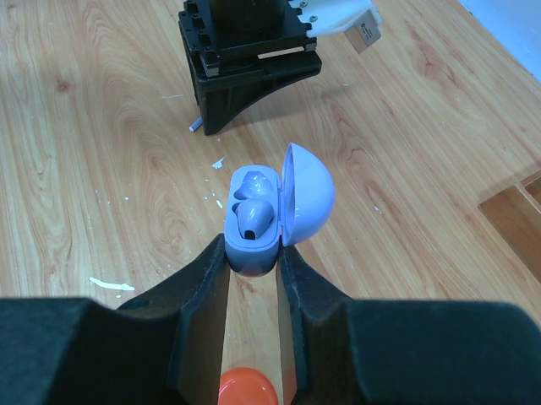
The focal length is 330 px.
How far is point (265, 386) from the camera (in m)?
0.22
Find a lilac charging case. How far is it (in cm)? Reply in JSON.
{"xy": [252, 258], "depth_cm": 11.5}
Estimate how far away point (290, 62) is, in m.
0.26
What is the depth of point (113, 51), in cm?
35.3
